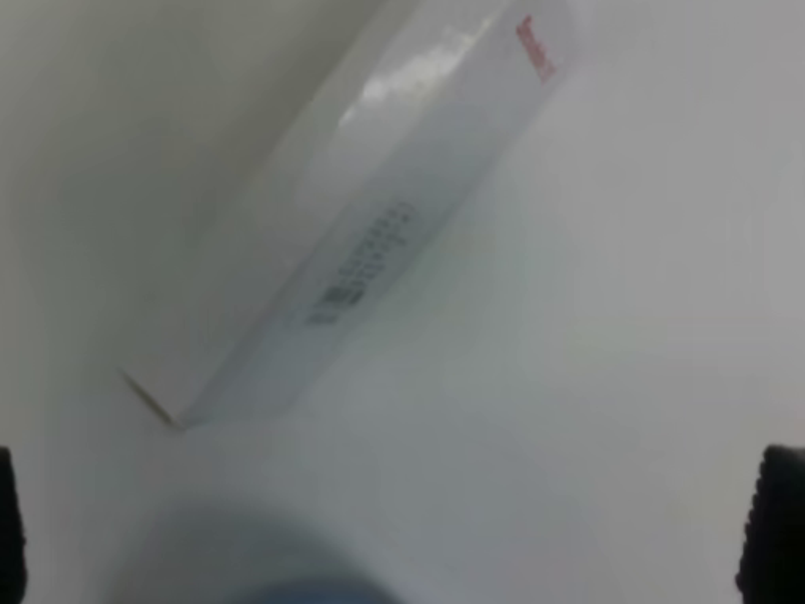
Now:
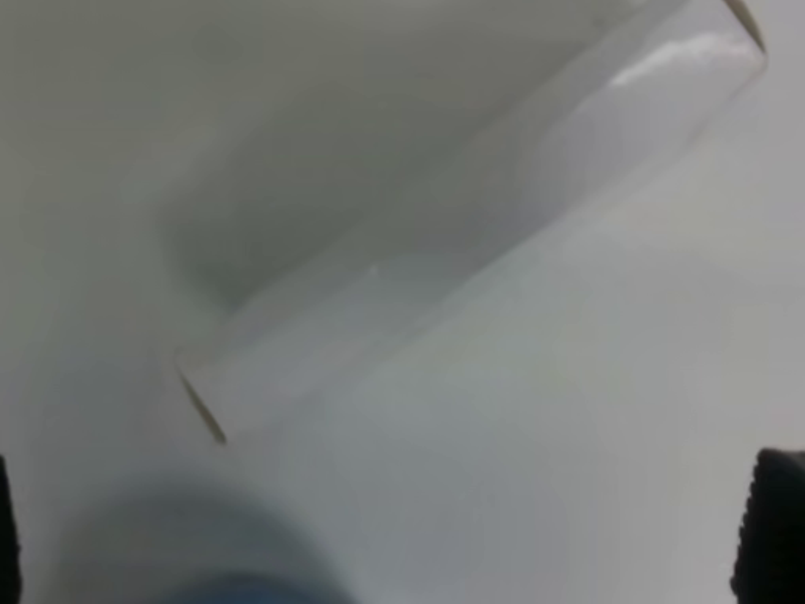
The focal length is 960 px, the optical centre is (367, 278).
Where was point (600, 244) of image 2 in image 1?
[519, 188]
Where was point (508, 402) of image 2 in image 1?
[479, 359]
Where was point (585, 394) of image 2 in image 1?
[548, 331]
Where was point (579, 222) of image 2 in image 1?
[495, 174]
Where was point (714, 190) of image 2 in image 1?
[607, 108]
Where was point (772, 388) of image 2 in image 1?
[721, 275]
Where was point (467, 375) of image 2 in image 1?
[434, 345]
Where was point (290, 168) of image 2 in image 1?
[229, 203]
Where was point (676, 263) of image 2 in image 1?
[593, 185]
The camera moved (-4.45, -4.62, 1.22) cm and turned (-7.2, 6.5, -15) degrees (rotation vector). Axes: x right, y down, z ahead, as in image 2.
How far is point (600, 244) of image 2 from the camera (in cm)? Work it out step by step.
Match in image 1: (519, 188)
Lens distortion: small
With the camera's turn undone = (519, 188) rotated by (7.2, -6.5, 15) degrees = (446, 96)
Disparity in x = 446 - 600 = -154 px
Pixels from centre = 446 - 367 = 79 px
Depth = (focal length * move right - pixels from centre * move ahead) / disparity = (960 * (-4.45) - 79 * 1.22) / (-154) = (-4272 - 96.38) / (-154) = -4368.38 / (-154) = 28.4 cm
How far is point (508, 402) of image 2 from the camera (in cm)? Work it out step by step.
Match in image 1: (479, 359)
Lens distortion: small
With the camera's turn undone = (479, 359) rotated by (7.2, -6.5, 15) degrees = (362, 251)
Disparity in y = 251 - 402 = -151 px
Pixels from centre = 251 - 278 = -27 px
Depth = (focal length * move down - pixels from centre * move ahead) / disparity = (960 * (-4.62) - (-27) * 1.22) / (-151) = (-4435.2 - (-32.94)) / (-151) = -4402.26 / (-151) = 29.2 cm
